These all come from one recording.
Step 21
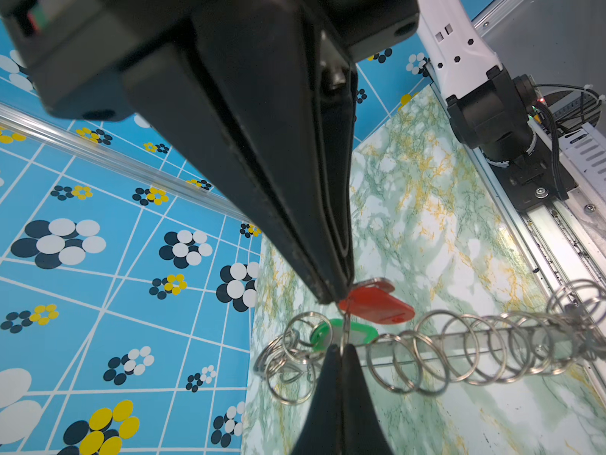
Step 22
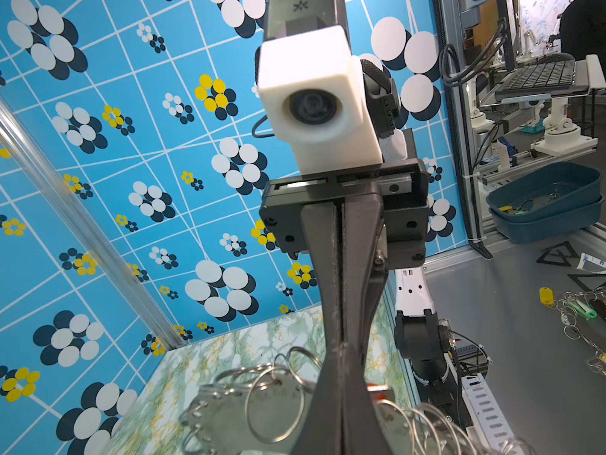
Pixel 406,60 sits 53.2cm from the camera.
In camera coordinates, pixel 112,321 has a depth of 80.9cm.
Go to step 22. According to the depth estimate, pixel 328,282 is 12.1cm from the camera.
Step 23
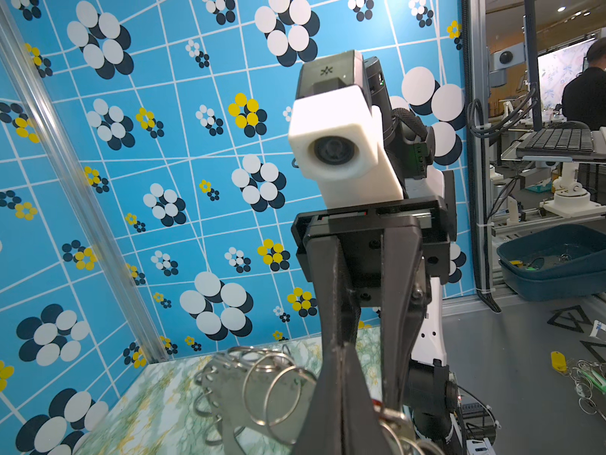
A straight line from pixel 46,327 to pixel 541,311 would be 117.0cm long.
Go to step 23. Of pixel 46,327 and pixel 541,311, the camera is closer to pixel 541,311.
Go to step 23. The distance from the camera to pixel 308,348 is 72.3cm.
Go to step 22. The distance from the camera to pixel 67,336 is 71.0cm.
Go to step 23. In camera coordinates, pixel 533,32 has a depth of 35.6cm.
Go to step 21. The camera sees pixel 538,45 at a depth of 34.9cm.
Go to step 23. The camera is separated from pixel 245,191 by 70.3cm.
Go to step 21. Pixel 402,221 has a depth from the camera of 47.1cm.
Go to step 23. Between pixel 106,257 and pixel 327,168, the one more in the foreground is pixel 327,168.
